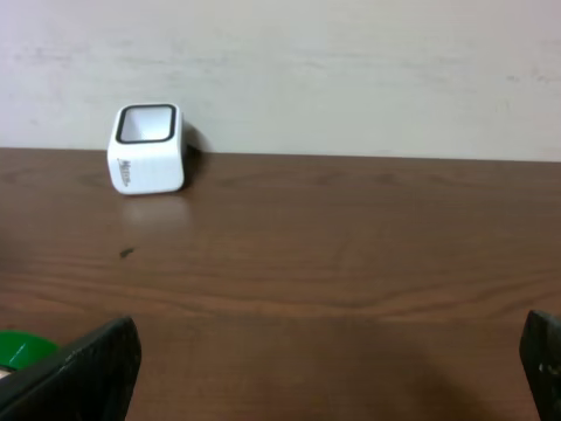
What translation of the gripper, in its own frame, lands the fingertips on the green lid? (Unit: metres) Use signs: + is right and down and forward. (-0.176, 0.087, 0.085)
